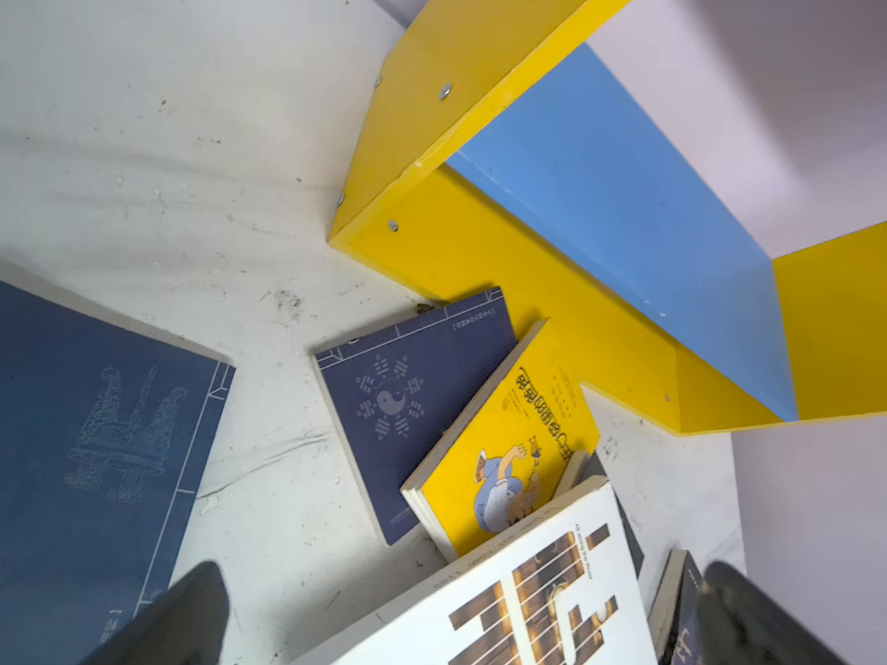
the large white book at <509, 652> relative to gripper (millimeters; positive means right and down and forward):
(31, 236, 127)
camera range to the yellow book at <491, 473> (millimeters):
369
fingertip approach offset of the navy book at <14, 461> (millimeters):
99
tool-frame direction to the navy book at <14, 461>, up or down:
down
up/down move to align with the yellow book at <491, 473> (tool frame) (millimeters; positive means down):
175
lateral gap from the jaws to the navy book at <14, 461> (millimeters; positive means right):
-196
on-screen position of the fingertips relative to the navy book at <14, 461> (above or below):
below
